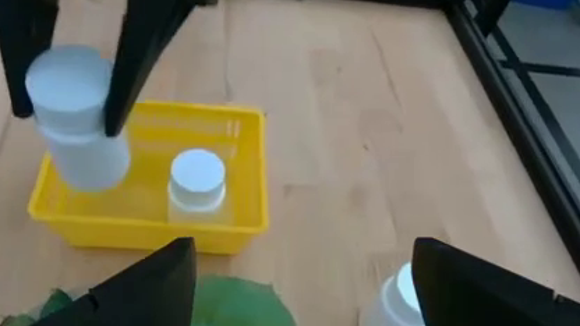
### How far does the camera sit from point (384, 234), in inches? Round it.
15

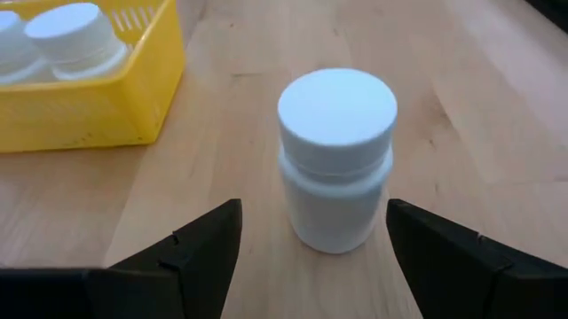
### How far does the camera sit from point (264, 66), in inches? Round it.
9

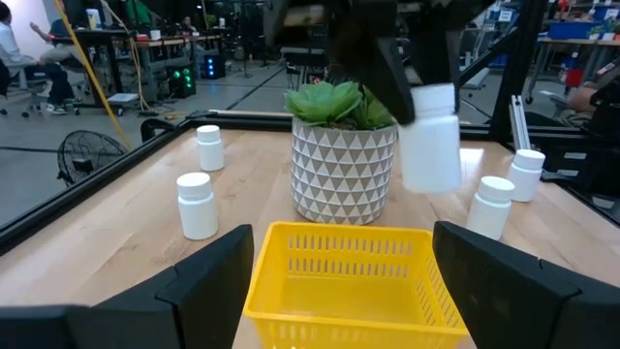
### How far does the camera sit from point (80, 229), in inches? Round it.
15

